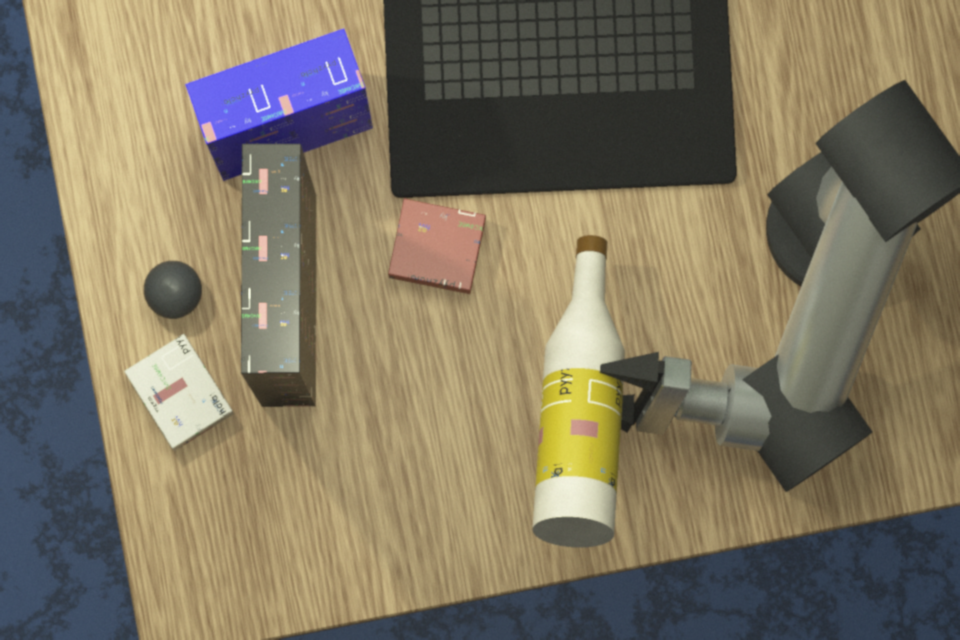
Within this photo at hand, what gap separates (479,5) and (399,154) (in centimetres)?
16.8

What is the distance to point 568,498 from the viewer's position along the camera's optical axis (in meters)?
3.24

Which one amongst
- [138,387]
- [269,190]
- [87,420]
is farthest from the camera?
[87,420]

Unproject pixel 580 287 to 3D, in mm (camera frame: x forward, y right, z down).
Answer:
(3361, 96, -31)

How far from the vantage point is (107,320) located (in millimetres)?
3438

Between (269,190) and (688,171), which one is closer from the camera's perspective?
(269,190)

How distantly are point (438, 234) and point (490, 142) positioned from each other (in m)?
0.11

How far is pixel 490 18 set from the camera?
3462 mm

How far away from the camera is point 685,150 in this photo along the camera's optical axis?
11.303ft

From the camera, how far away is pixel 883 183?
10.355 feet

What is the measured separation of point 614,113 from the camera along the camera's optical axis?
11.320 feet

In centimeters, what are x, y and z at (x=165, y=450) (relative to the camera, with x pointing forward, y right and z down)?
(342.1, -30.5, 12.6)

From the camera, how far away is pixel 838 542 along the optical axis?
4.14 meters

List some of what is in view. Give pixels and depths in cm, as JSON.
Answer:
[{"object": "box", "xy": [437, 246], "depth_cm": 341.6}]

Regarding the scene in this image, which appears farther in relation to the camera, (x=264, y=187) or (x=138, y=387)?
(x=138, y=387)

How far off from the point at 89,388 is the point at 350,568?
0.85m

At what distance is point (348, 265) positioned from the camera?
344.4cm

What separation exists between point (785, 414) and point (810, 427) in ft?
0.09
